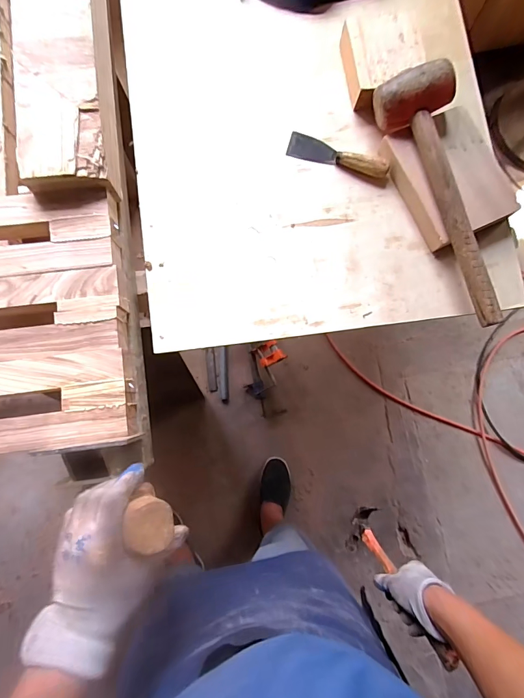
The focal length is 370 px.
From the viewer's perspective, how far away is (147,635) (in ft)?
1.70

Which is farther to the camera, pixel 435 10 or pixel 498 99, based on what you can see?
pixel 498 99

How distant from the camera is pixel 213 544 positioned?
125.6 centimetres

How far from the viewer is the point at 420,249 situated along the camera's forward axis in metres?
0.61

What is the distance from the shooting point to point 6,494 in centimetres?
128.2

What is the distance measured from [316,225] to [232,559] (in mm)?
1102

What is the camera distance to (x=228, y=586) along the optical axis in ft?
1.99

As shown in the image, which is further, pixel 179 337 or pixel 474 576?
pixel 474 576

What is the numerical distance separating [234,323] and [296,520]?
3.054ft

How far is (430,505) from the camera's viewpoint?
129.5 cm

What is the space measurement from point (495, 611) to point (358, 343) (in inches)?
39.03

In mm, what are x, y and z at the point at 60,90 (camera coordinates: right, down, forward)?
(-269, -345, 499)

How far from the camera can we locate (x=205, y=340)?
23.16 inches

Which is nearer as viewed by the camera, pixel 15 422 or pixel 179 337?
pixel 15 422

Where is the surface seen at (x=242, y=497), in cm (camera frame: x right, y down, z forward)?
(-6.8, 51.0, 128.3)

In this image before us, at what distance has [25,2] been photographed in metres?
0.51

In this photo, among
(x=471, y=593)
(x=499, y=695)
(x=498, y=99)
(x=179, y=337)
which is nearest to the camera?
(x=499, y=695)

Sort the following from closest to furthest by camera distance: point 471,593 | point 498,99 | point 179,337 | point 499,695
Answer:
point 499,695, point 179,337, point 471,593, point 498,99

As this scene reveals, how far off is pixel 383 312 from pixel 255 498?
2.981ft

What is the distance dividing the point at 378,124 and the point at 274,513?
109.1 cm

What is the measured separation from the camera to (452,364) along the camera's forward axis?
137.4 centimetres

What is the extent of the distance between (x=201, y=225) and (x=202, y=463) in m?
0.95

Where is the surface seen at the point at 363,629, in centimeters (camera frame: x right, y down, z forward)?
(13.3, 37.0, 49.3)
